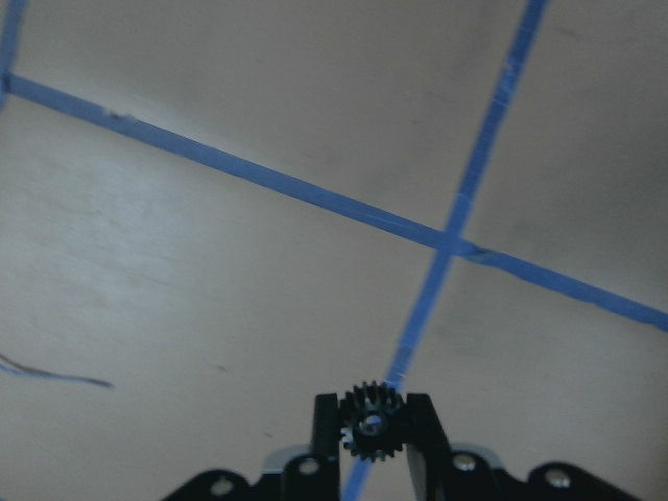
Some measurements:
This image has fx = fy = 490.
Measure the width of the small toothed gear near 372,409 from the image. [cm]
1.7 cm.

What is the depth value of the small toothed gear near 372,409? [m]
0.140 m.

